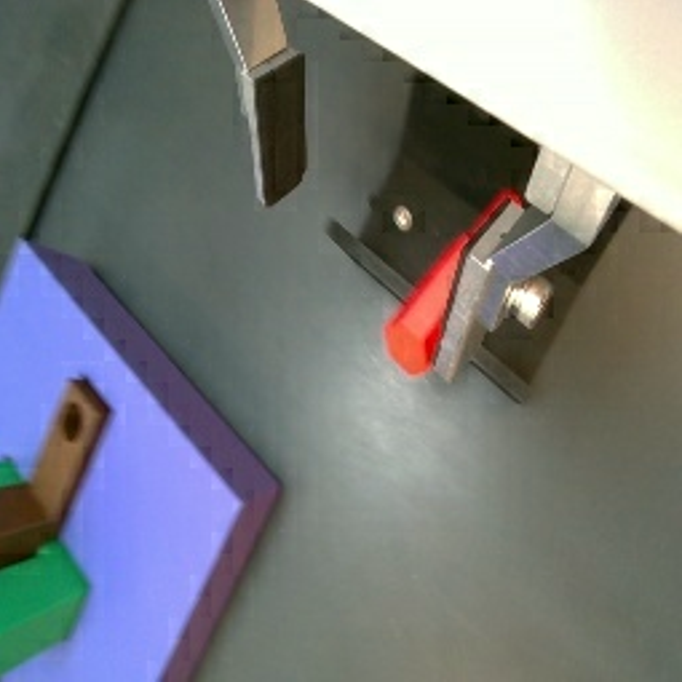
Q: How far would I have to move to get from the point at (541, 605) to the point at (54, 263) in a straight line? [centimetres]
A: Approximately 36 centimetres
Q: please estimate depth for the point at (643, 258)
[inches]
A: Approximately 9 inches
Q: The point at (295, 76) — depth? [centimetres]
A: Approximately 12 centimetres
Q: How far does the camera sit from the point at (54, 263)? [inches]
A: Approximately 12 inches
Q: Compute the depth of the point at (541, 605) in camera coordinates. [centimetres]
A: Approximately 22 centimetres
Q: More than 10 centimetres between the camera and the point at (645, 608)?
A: Yes
